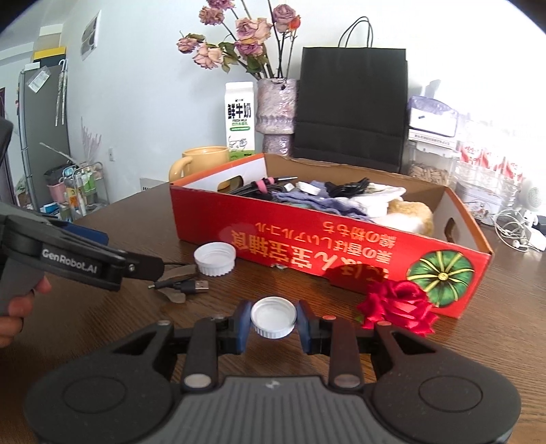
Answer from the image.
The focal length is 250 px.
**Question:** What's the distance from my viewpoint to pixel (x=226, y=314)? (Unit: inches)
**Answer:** ~7.7 inches

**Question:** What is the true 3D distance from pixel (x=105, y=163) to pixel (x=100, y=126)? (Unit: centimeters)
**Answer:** ~27.1 centimeters

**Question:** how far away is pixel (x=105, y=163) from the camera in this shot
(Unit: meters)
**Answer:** ~1.403 meters

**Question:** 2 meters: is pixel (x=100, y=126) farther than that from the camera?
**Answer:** No

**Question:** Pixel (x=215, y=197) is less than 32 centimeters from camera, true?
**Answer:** Yes

